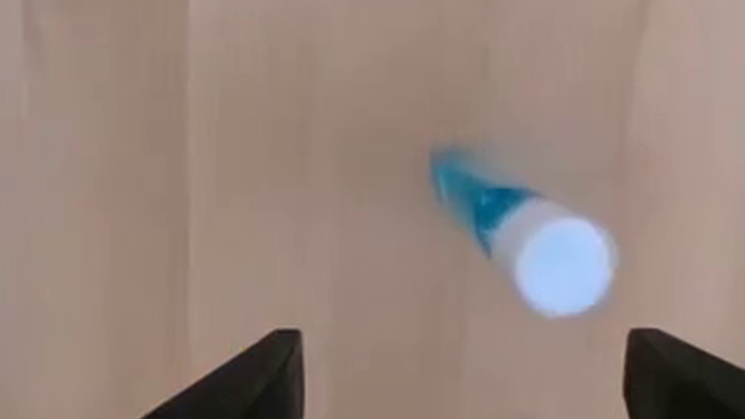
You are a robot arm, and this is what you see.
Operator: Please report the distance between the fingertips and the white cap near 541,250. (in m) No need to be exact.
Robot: 0.06 meters
